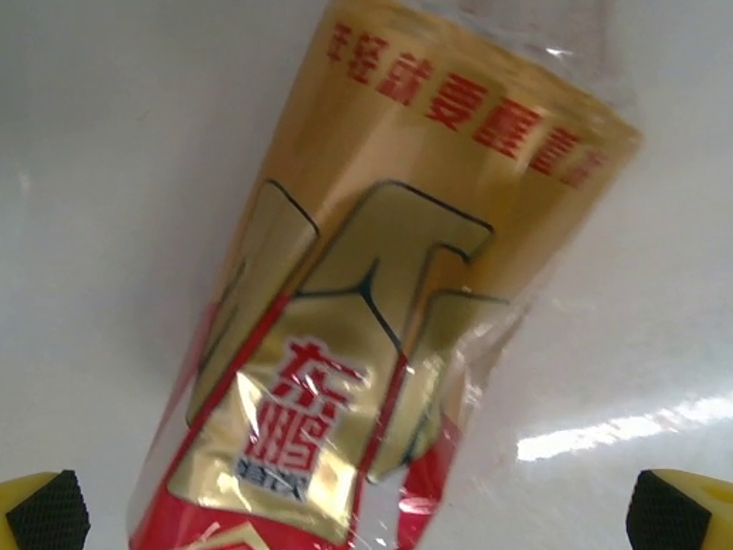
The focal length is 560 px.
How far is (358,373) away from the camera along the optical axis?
0.322ft

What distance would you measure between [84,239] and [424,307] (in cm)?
13.0

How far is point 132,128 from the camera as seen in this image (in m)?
0.160

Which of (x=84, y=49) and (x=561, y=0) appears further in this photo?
(x=84, y=49)

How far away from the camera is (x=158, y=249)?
0.559 feet

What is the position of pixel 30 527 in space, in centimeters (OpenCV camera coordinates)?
(-4.9, 3.7, 7.8)

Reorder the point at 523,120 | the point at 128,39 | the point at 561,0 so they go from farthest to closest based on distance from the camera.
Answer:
1. the point at 128,39
2. the point at 561,0
3. the point at 523,120

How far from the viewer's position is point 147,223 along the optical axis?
168mm

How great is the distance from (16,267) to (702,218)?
20.5 cm

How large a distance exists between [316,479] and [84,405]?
12.6cm

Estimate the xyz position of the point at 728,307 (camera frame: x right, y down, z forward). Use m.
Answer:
(0.092, 0.008, 0.145)

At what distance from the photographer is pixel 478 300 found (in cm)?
9.3

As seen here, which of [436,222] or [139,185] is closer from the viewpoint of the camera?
[436,222]

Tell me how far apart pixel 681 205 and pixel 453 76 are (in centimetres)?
8.8

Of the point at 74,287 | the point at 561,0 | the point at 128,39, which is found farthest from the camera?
the point at 74,287

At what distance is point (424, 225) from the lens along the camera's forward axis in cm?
8.7

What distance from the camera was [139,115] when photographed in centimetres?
15.8

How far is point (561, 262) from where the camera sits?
0.149 m

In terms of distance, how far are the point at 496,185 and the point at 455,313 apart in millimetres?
22

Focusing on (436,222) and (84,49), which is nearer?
(436,222)

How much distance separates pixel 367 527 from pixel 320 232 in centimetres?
6.6

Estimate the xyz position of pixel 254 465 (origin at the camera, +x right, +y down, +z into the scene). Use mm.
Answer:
(-22, 37, 108)

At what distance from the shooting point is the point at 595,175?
0.091 meters
